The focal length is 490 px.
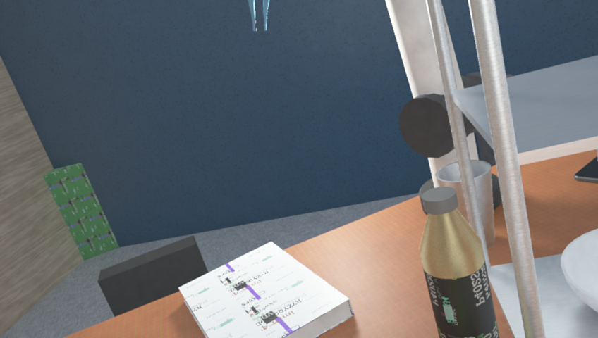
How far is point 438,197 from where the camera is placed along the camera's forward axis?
431 mm

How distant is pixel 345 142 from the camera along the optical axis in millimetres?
2870

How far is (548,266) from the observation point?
56.5 cm

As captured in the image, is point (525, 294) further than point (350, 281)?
No

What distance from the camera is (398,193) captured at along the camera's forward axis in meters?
2.92

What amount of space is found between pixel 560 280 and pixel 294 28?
2346 mm

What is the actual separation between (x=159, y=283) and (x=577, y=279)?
135.4 cm

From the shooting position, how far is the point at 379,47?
263.8 centimetres

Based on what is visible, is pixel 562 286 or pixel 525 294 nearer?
pixel 525 294

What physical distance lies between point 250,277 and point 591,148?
0.50 metres

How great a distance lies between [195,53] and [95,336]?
2327mm

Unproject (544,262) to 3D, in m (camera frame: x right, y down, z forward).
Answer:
(0.288, 0.110, 0.575)

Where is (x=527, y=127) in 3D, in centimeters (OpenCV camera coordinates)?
(17.2, -3.2, 36.8)

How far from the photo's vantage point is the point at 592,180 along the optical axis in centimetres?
72.7

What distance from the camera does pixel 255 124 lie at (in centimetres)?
293.2

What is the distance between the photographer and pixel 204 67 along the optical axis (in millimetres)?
2862

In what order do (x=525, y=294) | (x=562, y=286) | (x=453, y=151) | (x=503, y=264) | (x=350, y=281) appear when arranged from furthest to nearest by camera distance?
(x=453, y=151)
(x=350, y=281)
(x=503, y=264)
(x=562, y=286)
(x=525, y=294)

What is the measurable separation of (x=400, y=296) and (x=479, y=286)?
0.18 metres

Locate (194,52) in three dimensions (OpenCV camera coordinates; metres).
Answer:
(-0.604, -0.677, 2.838)

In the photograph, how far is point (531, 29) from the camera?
8.102 ft

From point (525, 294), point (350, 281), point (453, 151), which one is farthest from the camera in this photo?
point (453, 151)

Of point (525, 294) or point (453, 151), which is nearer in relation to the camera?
point (525, 294)

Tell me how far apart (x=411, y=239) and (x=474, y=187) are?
0.625 feet
